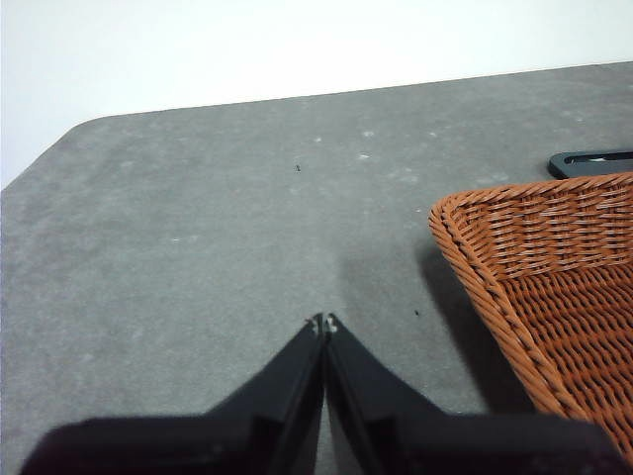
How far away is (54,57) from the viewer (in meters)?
0.678

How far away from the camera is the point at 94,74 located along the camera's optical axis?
2.287 ft

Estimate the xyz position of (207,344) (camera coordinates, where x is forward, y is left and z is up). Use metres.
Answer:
(0.293, 0.076, -0.070)

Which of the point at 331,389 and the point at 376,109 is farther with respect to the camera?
the point at 376,109

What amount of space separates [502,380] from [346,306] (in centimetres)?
10.9

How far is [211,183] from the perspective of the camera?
19.51 inches

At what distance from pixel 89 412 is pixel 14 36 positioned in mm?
646

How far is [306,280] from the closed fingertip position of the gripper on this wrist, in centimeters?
20.9

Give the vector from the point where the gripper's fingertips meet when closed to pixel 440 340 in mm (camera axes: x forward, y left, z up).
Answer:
(148, -73, -37)

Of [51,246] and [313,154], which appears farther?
[313,154]

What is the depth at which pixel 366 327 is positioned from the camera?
0.295m

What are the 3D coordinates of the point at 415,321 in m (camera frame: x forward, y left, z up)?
(0.296, -0.061, -0.055)

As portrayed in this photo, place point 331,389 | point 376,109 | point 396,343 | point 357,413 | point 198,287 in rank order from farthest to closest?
point 376,109 > point 198,287 > point 396,343 > point 331,389 > point 357,413

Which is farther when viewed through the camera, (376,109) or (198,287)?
(376,109)

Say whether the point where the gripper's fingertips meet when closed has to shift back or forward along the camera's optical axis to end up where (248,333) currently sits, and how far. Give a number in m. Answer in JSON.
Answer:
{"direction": "forward", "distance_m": 0.166}

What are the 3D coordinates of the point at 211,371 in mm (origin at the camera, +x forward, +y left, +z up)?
(275, 69, -81)

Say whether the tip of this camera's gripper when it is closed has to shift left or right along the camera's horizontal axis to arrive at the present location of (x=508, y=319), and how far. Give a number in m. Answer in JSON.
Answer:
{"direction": "right", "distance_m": 0.083}

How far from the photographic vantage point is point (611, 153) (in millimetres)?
468

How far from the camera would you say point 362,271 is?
345 mm

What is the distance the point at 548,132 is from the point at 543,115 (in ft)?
0.200

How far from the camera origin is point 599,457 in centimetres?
5.2

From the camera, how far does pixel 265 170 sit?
513 millimetres

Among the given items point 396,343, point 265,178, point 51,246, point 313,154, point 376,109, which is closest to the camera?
point 396,343

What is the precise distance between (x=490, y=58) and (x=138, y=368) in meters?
0.720

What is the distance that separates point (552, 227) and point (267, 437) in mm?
297

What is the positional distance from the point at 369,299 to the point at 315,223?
4.58 inches

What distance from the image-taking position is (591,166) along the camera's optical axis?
451 millimetres
